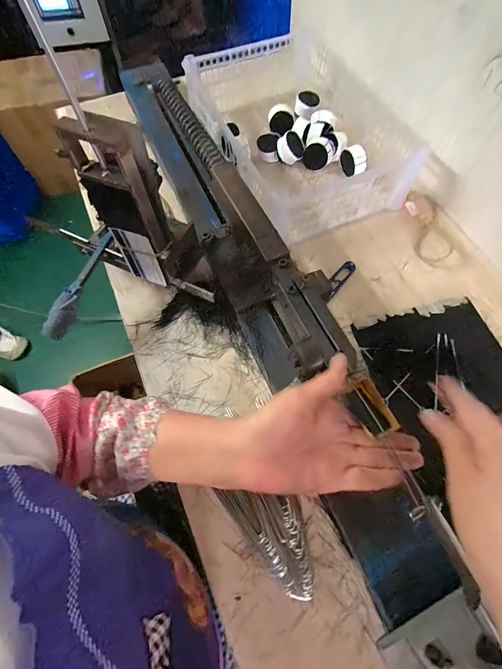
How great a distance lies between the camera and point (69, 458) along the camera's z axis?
0.292 meters

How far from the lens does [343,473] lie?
0.260 m

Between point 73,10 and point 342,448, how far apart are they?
1913 mm

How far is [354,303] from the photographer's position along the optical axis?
49.8cm

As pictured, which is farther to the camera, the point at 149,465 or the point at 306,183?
the point at 306,183

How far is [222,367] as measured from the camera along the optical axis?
18.11 inches

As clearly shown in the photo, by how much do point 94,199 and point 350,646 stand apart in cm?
54.6

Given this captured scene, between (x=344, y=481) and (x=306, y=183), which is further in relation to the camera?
(x=306, y=183)

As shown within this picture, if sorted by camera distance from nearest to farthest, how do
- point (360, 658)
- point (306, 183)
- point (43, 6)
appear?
point (360, 658) < point (306, 183) < point (43, 6)

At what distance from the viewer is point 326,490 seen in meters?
0.257

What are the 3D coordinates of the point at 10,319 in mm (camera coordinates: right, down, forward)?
(-929, -56, 1207)

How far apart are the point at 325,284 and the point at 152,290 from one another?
294mm

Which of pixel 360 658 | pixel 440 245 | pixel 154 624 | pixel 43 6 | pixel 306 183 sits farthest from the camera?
pixel 43 6

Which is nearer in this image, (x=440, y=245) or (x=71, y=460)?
(x=71, y=460)

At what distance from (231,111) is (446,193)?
0.468 m

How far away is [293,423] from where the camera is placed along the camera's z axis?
0.252 meters

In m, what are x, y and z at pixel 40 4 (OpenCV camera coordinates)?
(-0.851, -1.331, 1.261)

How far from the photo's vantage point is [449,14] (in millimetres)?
437

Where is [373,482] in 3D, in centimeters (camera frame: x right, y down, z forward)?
(10.2, 12.3, 26.0)

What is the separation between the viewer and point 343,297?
0.500m

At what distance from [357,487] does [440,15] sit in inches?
25.05

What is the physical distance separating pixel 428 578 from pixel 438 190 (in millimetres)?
587

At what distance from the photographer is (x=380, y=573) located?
322 mm
